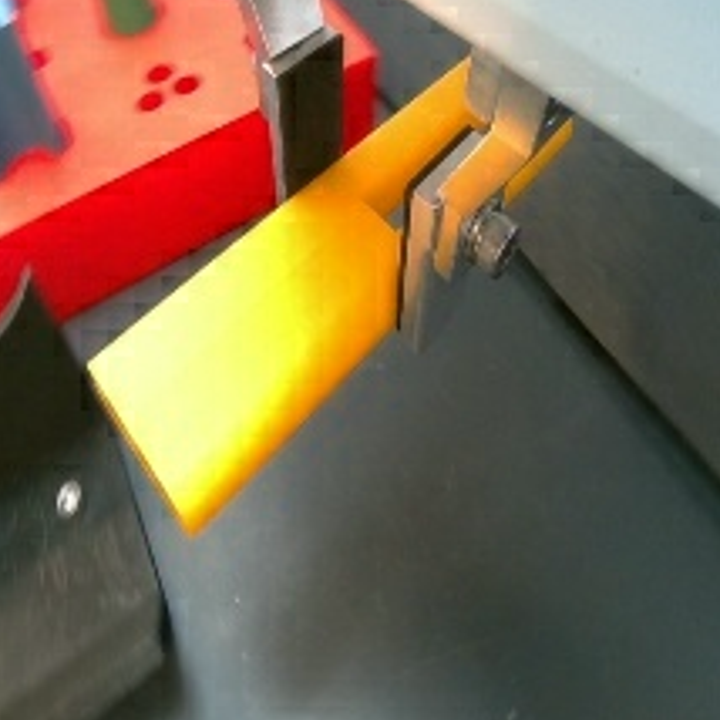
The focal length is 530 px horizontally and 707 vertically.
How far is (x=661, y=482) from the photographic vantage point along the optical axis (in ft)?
0.722

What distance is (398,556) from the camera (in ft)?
0.684

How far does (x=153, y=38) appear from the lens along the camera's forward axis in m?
0.302

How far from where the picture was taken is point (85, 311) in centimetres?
27.2

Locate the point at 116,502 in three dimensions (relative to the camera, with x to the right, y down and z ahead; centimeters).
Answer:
(-10.2, 4.5, 21.5)

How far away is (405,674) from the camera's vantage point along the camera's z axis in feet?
0.620

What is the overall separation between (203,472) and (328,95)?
0.272ft

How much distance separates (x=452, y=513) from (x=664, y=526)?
83mm

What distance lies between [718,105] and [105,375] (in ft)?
0.376

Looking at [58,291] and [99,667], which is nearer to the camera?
[99,667]

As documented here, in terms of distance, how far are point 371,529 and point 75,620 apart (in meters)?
0.116

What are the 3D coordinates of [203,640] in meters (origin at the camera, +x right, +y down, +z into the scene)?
(-0.059, 0.080, 0.195)

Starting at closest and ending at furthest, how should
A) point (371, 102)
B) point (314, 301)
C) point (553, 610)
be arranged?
point (314, 301) → point (553, 610) → point (371, 102)

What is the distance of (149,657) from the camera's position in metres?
0.159

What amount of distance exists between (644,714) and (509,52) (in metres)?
0.181

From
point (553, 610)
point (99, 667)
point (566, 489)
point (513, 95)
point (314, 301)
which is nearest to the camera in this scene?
point (513, 95)

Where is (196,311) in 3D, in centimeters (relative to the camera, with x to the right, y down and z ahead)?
(-4.0, -0.9, 12.6)

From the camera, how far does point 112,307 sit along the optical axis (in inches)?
10.76

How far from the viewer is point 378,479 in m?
0.224

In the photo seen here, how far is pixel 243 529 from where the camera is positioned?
21.5 cm

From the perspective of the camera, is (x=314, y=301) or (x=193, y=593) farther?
(x=193, y=593)

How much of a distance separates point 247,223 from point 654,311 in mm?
208

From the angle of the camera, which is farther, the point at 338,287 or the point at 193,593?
the point at 193,593
